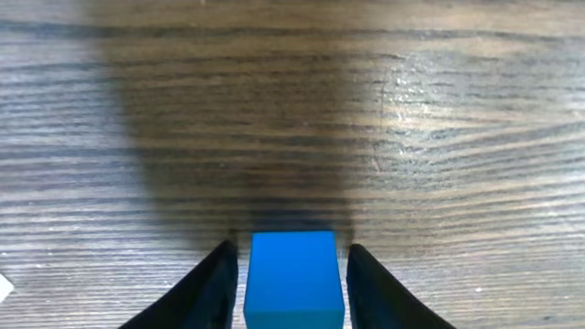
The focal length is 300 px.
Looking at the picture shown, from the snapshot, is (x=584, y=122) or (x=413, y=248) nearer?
(x=584, y=122)

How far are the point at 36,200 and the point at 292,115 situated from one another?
7.9 cm

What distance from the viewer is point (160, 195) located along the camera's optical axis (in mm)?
86

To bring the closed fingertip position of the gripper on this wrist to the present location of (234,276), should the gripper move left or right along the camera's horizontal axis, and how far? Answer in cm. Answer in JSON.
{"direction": "left", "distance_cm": 1.8}

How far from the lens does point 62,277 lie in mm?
106

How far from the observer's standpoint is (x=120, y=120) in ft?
0.240

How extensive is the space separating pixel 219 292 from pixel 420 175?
6.3 centimetres

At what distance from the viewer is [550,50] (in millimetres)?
66

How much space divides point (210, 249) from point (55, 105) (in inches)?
2.31

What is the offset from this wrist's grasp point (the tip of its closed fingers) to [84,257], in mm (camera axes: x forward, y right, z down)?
(1, -70, 0)

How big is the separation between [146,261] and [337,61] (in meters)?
0.089

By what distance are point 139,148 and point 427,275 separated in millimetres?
103

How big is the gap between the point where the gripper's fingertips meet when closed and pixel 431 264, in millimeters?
49

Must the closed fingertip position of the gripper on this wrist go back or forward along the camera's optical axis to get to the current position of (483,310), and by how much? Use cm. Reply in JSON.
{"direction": "forward", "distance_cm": 2.1}

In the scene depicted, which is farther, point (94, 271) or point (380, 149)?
point (94, 271)

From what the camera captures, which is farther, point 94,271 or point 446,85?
point 94,271

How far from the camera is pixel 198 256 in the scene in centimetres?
10.1

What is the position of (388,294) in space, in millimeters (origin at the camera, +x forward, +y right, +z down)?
(66, 22, 28)

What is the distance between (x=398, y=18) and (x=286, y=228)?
64 millimetres

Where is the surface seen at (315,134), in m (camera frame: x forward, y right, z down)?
(0.076, 0.006, -0.008)

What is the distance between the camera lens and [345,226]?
0.094 metres

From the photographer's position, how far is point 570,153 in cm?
8.0

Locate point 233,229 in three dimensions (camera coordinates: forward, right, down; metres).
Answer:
(0.094, -0.018, 0.019)

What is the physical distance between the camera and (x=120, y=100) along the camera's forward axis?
0.070 meters

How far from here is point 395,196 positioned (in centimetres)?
8.7
